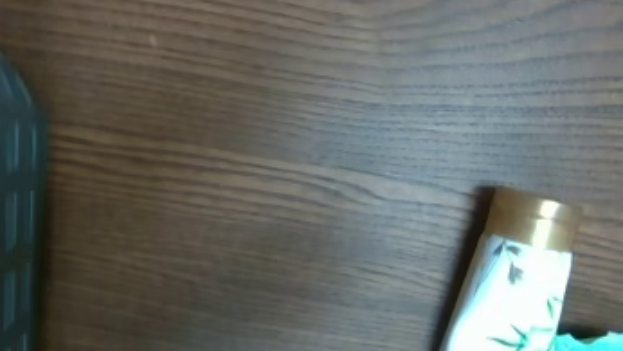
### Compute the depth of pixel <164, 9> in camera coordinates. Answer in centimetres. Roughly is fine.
Around 34 cm.

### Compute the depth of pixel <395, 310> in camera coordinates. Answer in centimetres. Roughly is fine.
Around 34 cm.

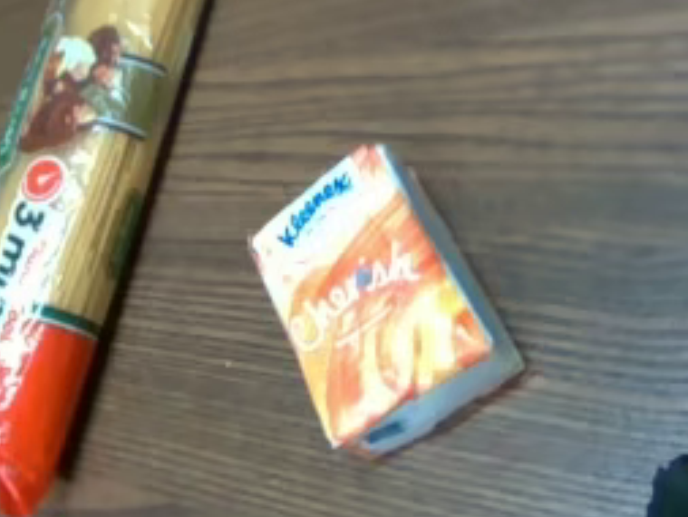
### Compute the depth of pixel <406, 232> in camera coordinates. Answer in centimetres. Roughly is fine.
Around 25 cm.

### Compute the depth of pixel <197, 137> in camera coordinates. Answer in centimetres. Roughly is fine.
Around 34 cm.

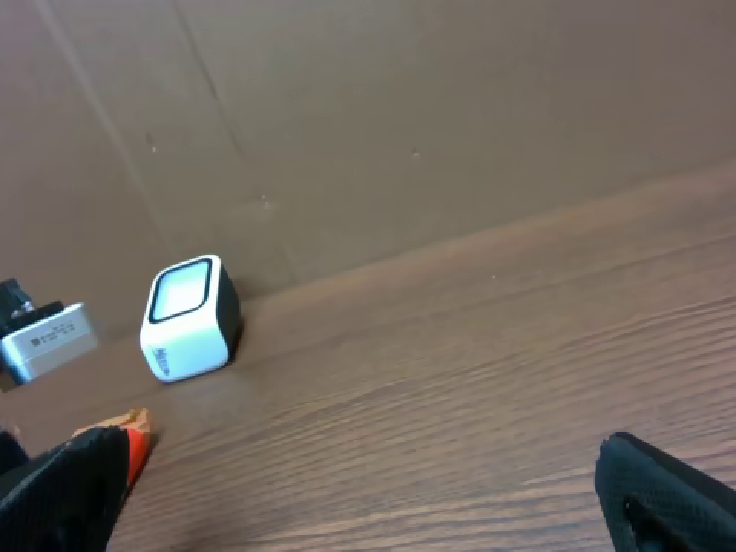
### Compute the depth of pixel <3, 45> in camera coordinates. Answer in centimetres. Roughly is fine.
Around 55 cm.

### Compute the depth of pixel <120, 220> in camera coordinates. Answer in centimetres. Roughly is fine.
Around 64 cm.

